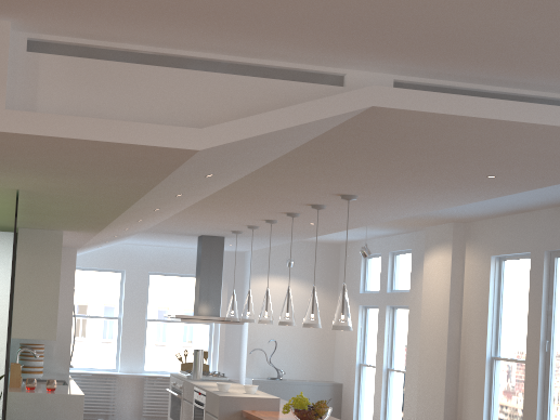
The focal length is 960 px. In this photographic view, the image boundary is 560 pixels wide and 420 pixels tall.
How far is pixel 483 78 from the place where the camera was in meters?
4.35

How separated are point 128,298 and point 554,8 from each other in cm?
1089

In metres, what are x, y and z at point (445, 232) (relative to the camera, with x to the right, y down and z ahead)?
(1.76, 0.24, 10.39)

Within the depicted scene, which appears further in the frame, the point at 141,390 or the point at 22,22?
the point at 141,390

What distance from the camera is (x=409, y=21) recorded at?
141 inches

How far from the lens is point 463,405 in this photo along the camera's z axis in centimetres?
989

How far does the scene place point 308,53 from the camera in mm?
4072

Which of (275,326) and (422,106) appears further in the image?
(275,326)

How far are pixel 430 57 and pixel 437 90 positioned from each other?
40cm

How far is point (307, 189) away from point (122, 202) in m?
1.49

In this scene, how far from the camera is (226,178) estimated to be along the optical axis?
6.09m

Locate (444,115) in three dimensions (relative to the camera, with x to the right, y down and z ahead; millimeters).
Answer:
(713, -409, 4285)

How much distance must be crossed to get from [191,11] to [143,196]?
2200 millimetres

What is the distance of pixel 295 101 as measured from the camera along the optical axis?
422cm

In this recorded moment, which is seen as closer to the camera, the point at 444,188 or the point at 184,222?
the point at 444,188

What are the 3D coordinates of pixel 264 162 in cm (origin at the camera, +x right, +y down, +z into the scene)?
(-9, -28, 571)

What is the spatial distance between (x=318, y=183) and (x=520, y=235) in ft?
10.7

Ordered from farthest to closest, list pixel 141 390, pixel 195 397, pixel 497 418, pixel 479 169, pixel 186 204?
pixel 141 390
pixel 195 397
pixel 497 418
pixel 186 204
pixel 479 169

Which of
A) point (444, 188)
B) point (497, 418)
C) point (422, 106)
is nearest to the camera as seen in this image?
point (422, 106)

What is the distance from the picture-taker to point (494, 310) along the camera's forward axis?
9580 millimetres

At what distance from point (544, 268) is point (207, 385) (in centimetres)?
367

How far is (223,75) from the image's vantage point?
4.14 m

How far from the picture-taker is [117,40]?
3997 mm
